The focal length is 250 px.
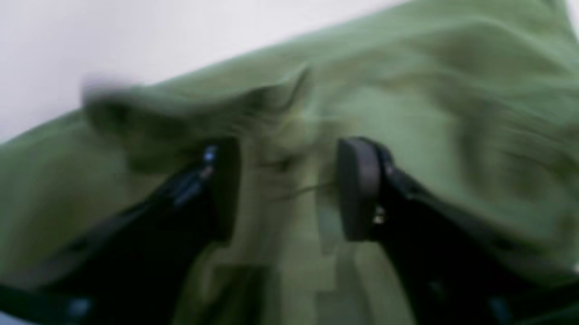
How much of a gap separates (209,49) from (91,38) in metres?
0.07

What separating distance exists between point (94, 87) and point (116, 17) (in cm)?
4.4

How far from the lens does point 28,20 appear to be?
0.14m

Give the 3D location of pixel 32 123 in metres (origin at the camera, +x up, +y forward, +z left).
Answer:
(0.022, 0.123, 0.134)

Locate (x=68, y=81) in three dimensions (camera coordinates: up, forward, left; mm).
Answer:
(45, 130, 121)

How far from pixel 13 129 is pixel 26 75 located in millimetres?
31

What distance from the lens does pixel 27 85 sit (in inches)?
5.03

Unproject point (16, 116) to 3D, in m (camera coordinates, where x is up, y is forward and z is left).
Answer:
(0.025, 0.124, 0.144)

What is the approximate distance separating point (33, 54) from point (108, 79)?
0.04 meters

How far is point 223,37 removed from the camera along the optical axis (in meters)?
0.14

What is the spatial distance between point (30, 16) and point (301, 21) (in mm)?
154

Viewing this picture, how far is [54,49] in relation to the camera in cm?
13.2

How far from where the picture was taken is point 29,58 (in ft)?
0.43

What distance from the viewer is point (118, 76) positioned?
13.2 centimetres

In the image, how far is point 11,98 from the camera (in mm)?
126

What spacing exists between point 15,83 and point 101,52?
0.154 feet

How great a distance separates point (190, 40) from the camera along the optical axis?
13.7 cm

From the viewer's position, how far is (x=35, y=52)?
13.1 cm
